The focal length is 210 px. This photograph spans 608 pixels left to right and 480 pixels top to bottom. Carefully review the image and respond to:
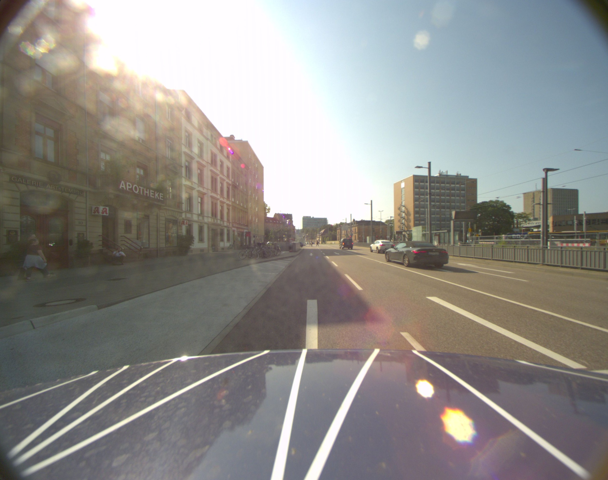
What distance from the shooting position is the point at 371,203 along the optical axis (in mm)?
40109

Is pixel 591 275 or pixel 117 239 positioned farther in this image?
pixel 117 239

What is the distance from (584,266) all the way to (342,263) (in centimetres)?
1072

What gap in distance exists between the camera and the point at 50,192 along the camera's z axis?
35.1 ft

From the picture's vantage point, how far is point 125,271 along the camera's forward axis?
11521mm

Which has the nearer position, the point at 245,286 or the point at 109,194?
the point at 245,286

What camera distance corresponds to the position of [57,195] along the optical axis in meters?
11.0

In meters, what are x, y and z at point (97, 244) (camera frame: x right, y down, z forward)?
(-12.86, 0.14, 13.23)

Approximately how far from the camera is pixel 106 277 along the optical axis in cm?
969

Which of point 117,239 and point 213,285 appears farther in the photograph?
point 117,239

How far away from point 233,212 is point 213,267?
27.2m

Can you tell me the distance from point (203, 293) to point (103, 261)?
1215 cm

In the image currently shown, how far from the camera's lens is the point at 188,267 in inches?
525

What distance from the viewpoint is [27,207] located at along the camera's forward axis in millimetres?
10140

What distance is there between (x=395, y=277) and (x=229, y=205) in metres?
31.1

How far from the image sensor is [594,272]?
869 cm

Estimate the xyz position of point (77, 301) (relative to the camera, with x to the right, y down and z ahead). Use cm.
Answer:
(-602, 155, 563)

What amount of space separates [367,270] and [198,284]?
7925 millimetres

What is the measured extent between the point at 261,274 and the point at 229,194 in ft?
92.7

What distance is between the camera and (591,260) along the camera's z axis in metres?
8.42

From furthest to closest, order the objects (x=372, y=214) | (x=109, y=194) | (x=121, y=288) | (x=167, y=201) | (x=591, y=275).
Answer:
(x=372, y=214) > (x=167, y=201) > (x=109, y=194) > (x=591, y=275) > (x=121, y=288)

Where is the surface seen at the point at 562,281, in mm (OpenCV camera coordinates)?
(9905, 1502, 8225)

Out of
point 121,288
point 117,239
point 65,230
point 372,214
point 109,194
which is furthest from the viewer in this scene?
point 372,214
